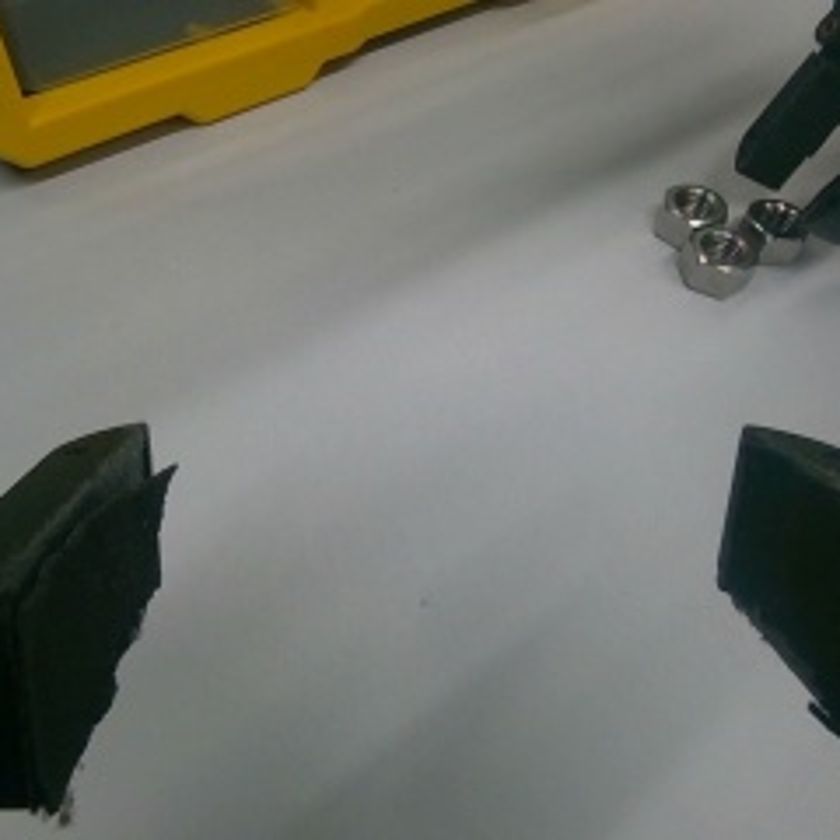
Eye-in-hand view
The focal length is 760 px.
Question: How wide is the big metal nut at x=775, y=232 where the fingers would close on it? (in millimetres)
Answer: approx. 21 mm

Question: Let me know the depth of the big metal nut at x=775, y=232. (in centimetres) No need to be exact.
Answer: approx. 26 cm

